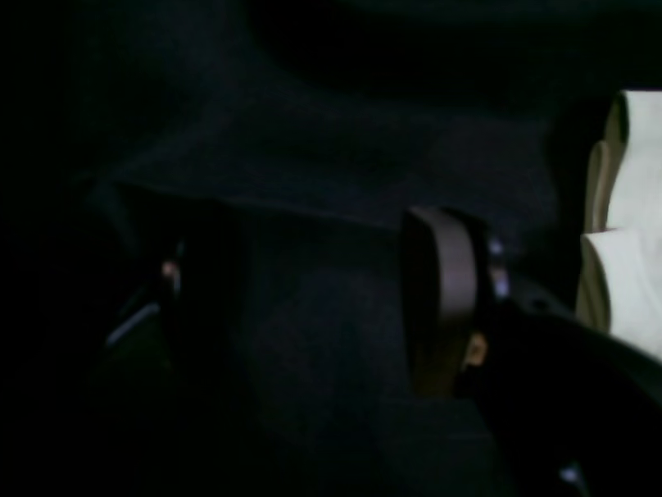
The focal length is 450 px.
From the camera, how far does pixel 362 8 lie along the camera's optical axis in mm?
186

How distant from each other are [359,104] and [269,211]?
5.9cm

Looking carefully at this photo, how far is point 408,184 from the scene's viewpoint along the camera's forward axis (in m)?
0.18

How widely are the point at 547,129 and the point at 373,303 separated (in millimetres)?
97

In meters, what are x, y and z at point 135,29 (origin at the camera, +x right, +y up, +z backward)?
(-0.082, 0.092, -0.188)

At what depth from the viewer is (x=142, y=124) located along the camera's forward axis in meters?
0.20

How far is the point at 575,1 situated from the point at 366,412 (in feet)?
0.59

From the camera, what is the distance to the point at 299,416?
0.19 metres

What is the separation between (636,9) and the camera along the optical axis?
16.9 cm

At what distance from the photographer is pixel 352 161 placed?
0.19 meters

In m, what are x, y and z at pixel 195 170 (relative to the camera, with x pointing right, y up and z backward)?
(-0.061, 0.035, -0.199)

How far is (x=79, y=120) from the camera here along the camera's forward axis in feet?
0.64

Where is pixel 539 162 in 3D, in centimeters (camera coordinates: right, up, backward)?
(8.1, 3.3, -17.4)

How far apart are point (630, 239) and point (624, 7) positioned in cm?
9.0

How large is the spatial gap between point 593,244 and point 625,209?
0.71 inches

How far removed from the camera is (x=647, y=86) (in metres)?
0.17

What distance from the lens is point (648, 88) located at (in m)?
0.17

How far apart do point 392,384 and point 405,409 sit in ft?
0.04
